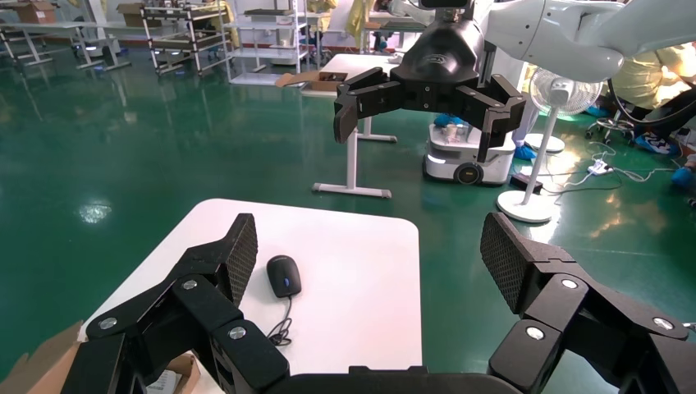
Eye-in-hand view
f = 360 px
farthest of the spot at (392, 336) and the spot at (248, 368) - the spot at (392, 336)
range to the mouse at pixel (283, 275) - 625 millimeters
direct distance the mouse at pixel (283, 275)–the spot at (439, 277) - 932 millimeters
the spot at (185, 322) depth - 103 millimeters
